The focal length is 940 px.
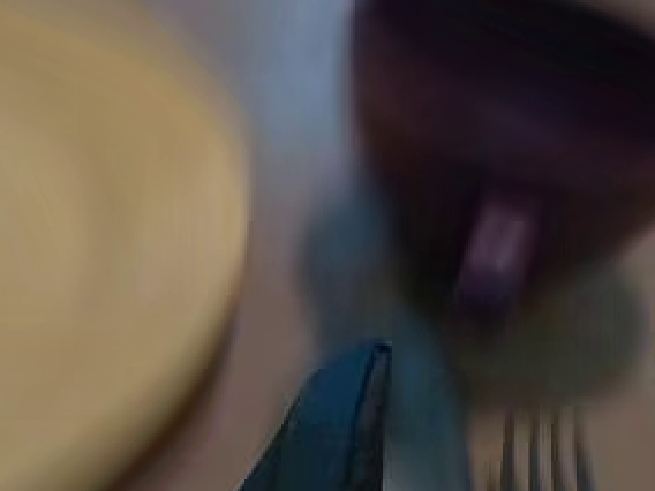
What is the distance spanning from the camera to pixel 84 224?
204 millimetres

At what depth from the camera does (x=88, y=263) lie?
0.638 feet

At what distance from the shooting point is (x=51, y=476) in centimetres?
15.0

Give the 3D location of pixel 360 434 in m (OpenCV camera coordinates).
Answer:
(0.003, 0.017, 0.086)

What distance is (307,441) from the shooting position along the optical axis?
85mm

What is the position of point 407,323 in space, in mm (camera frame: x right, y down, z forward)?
(18, 17, 206)

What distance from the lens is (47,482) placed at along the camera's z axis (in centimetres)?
14.9

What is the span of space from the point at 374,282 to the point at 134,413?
0.073 meters

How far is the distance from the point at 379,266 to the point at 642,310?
65 mm

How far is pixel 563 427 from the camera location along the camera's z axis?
18.7 cm

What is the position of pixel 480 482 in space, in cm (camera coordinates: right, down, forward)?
(2.9, 4.4, 17.4)

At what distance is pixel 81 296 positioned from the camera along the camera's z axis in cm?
18.7

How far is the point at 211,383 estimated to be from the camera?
0.184 meters

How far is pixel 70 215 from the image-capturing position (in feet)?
0.676
